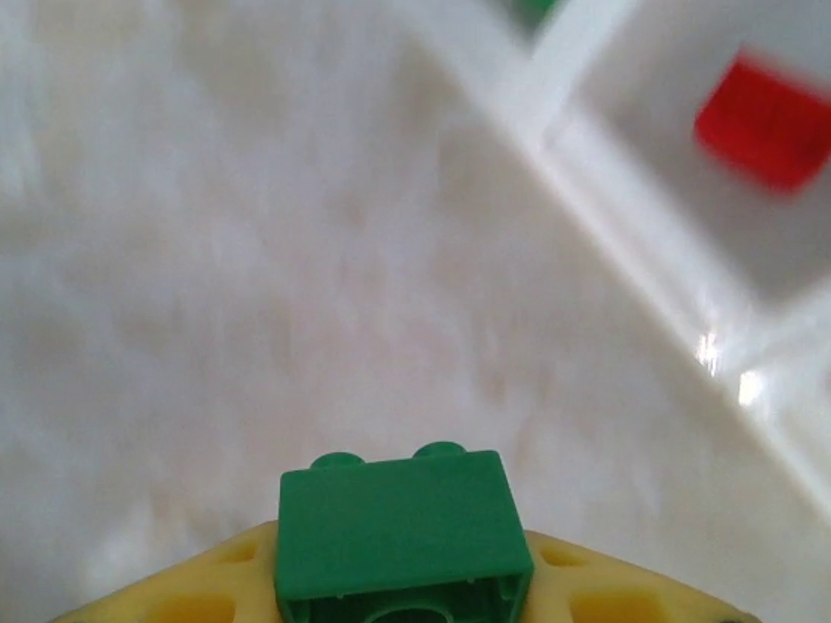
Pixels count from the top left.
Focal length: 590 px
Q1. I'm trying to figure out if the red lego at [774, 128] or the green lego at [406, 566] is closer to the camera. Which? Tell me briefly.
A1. The green lego is closer to the camera.

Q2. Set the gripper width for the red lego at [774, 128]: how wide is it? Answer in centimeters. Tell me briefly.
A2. Probably around 4.6 cm.

